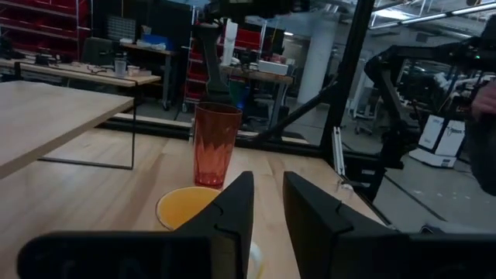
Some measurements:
To approach the mug from its side facing toward the gripper, should you come in from the left or right, in the camera's view?
1: right 2: left

1

If the tumbler is ranked as less distant from the camera than the mug, is that ranking correct or wrong?
1: correct 2: wrong

2

